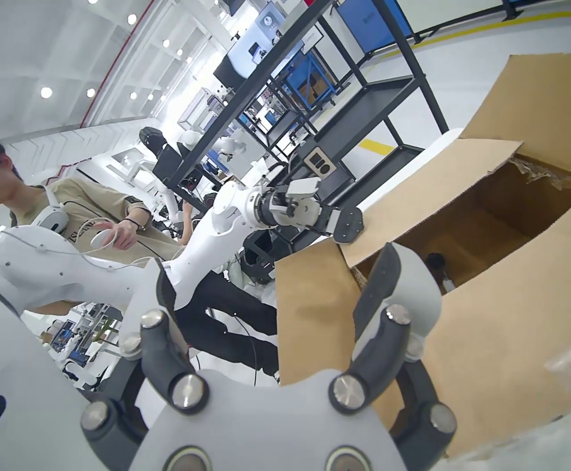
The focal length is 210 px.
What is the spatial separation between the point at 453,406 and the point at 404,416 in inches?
5.56

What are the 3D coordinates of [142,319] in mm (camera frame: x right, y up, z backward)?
(-46, -28, -77)

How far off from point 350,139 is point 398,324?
28.56 inches

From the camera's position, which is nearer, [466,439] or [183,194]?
[466,439]

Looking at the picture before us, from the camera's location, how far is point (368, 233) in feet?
1.032

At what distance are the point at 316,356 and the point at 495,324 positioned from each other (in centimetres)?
16.4

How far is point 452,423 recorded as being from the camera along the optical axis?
2.42 inches

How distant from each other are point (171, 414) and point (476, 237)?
471mm

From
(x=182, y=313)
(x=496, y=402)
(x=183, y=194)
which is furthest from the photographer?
(x=182, y=313)

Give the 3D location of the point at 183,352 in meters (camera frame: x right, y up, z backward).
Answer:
(-0.031, -0.038, -0.075)

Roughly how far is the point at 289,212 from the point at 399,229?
14.7 centimetres

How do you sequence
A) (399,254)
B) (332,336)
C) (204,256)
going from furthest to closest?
(204,256)
(332,336)
(399,254)

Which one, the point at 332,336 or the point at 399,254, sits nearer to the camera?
the point at 399,254

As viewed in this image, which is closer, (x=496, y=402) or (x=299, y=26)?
(x=496, y=402)

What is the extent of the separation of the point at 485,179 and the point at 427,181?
0.102m

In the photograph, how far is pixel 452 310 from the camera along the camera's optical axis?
0.187m

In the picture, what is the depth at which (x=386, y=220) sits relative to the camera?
0.305m

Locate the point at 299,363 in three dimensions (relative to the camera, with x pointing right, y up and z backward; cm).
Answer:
(2.8, -13.6, -24.2)

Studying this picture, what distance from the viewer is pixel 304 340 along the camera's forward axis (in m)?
0.259

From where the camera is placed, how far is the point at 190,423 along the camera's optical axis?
0.057 m

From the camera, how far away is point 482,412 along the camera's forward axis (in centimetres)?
13.9

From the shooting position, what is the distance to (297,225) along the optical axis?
0.347m

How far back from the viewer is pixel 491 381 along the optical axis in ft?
0.471
